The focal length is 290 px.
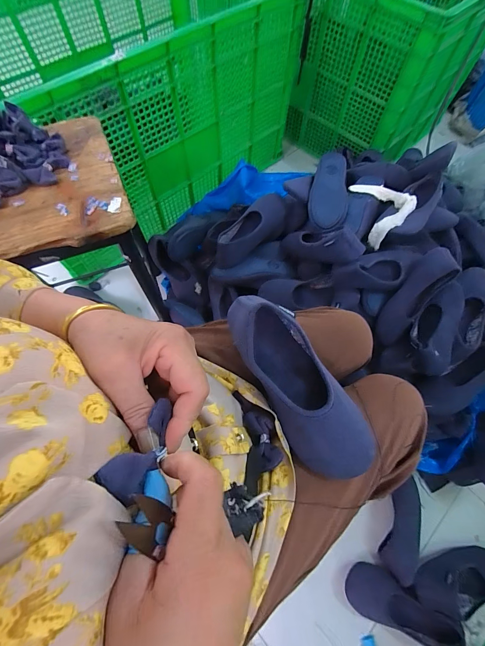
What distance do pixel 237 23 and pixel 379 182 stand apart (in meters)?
0.55

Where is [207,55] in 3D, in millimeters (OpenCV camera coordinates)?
(-92, -703, 761)

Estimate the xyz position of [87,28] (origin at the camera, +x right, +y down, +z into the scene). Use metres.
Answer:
(-0.579, -1.101, 1.081)

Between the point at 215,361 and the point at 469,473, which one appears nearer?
the point at 215,361

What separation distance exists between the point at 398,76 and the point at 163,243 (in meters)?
0.89

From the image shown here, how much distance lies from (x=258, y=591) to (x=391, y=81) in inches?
51.58

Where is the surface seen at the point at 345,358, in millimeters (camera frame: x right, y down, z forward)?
(153, 53, 430)

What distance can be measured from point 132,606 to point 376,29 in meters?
1.34

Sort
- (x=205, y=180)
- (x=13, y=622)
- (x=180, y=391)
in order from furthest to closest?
(x=205, y=180) → (x=180, y=391) → (x=13, y=622)

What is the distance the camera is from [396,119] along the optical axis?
99.3 centimetres

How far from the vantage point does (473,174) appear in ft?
3.63

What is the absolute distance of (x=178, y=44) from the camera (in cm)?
69.3

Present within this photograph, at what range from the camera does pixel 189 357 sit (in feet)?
0.66

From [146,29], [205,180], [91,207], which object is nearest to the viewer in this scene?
[91,207]

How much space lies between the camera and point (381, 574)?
67.5 centimetres

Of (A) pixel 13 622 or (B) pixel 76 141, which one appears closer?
(A) pixel 13 622

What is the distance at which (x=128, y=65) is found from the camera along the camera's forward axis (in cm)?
63.8

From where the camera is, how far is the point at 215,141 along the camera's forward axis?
1.01 m

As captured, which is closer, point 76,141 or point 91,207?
point 91,207

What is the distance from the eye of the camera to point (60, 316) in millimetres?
229

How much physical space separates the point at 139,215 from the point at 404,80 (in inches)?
36.94

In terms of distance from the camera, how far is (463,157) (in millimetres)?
1186

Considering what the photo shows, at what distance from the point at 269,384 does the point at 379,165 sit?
775mm
